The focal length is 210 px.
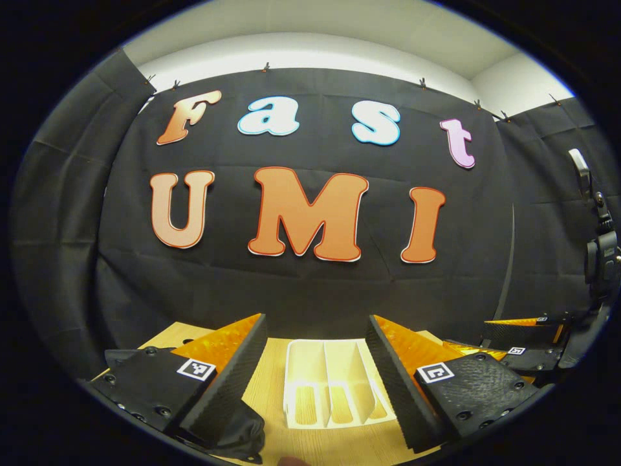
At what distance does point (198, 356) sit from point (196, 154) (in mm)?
831

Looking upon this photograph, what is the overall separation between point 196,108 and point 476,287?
5.183ft

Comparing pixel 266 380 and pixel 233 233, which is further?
pixel 233 233

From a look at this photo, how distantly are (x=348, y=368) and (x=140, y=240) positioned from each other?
0.973 m

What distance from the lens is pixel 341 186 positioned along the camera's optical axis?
663 mm

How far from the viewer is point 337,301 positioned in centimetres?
69.2

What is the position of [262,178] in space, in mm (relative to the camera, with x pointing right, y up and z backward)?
(-163, 210, -664)

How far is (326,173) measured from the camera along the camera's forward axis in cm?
66.8

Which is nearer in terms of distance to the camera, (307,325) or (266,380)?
(266,380)

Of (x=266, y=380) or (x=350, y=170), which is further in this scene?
(x=350, y=170)

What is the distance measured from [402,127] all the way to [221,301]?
1.043 m

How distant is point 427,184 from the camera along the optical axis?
26.55 inches

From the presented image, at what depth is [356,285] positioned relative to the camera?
2.257ft

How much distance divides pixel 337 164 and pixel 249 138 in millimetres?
344

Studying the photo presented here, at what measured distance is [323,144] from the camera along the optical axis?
2.200 feet

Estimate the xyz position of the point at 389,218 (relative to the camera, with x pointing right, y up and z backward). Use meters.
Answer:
(0.272, 0.058, -0.679)

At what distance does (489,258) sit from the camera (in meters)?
0.688

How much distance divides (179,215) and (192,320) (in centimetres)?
49.2

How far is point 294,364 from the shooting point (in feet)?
1.444

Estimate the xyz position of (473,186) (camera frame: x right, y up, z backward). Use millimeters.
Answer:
(707, 238, -677)

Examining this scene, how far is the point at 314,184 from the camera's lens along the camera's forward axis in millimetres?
667
